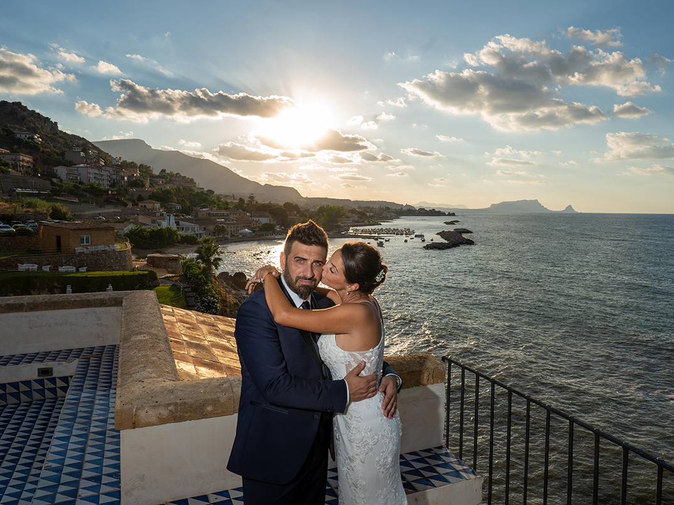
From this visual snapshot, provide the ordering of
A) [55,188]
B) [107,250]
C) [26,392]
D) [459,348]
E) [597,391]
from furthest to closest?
[55,188], [107,250], [459,348], [597,391], [26,392]

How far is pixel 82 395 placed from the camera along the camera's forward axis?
5270 millimetres

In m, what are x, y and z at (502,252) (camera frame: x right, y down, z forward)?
(30.86, -0.03, 76.67)

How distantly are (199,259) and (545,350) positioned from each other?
29015 mm

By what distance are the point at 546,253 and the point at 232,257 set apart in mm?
55185

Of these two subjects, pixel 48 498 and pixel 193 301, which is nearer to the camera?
pixel 48 498

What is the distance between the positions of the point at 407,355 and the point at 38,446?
4072mm

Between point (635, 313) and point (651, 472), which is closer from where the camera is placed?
point (651, 472)

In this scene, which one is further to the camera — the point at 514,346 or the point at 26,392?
the point at 514,346

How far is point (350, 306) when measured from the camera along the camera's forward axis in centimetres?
212

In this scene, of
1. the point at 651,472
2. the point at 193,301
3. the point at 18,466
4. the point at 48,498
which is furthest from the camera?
the point at 193,301

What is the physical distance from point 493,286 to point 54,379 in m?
44.1

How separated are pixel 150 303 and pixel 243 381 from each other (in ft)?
14.7

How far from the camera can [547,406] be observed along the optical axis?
9.03 feet

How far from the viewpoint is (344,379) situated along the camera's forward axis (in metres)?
2.16

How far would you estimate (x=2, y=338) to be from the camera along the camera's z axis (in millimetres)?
6248

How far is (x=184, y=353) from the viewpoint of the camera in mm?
5157

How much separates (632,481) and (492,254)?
6190 cm

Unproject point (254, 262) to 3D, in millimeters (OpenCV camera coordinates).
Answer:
(-12487, 1611, 64001)

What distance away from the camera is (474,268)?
188ft

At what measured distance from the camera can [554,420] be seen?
18.2m

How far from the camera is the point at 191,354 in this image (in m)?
5.24

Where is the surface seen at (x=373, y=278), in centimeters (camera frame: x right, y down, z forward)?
(21, 15, 237)
